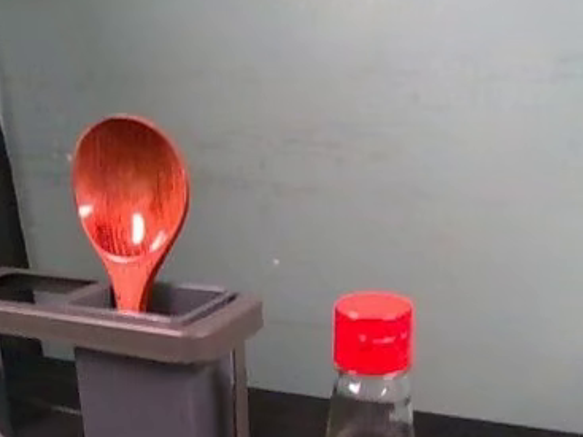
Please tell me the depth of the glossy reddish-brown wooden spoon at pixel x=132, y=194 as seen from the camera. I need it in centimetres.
It's roughly 30.4 cm from the lens.
